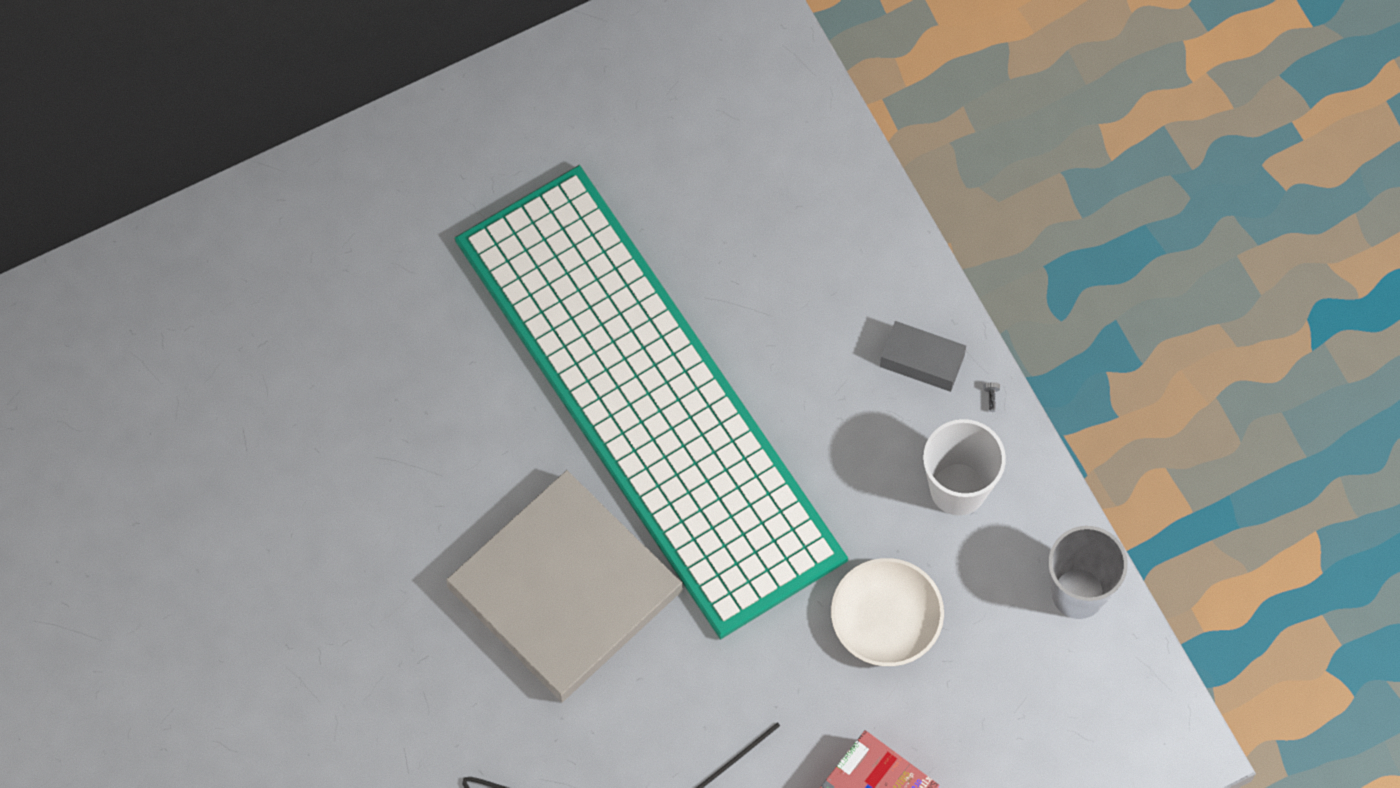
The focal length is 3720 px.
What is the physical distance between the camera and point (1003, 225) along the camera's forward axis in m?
4.052

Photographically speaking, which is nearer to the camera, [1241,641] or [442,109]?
[442,109]

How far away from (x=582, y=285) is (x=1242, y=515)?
985 mm

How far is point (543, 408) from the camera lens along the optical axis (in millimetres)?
3236

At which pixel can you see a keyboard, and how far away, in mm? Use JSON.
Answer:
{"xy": [651, 401], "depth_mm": 3220}

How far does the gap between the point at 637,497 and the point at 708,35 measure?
448 millimetres

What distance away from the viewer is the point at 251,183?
330.9 centimetres

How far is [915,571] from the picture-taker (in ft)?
10.382

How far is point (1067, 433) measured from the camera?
3.969m

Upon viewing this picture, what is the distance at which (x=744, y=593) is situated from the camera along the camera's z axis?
3160 mm

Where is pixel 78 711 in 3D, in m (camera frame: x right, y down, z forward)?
(-0.525, 0.268, 3.143)

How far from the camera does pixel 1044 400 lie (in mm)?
3982

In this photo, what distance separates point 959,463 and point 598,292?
349 mm

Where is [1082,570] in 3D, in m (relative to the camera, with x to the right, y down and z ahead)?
(0.327, 0.151, 3.181)

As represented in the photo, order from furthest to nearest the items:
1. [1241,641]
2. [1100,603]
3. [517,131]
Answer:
[1241,641], [517,131], [1100,603]

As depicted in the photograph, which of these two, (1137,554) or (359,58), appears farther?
(1137,554)

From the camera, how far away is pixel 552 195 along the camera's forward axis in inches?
129.38

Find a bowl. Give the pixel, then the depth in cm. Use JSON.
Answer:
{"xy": [887, 612], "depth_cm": 316.8}

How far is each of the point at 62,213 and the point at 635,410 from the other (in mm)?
526
